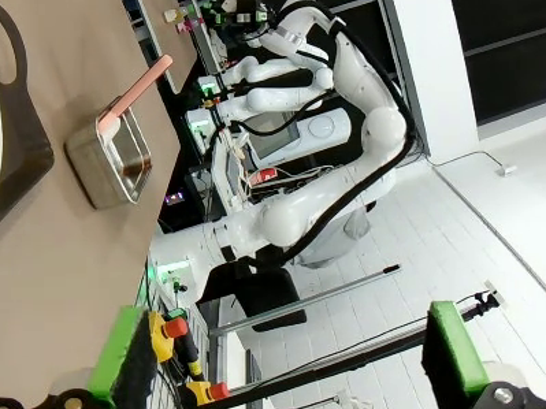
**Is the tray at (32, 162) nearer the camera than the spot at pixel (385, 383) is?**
Yep.

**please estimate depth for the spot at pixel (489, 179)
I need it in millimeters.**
That's 4567mm.

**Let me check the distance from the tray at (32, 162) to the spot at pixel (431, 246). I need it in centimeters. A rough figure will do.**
394cm

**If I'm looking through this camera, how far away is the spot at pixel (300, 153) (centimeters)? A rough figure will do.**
I'd say 451cm.

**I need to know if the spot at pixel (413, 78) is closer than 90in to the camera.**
Nope.

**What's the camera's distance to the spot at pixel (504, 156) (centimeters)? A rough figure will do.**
That's 483cm.

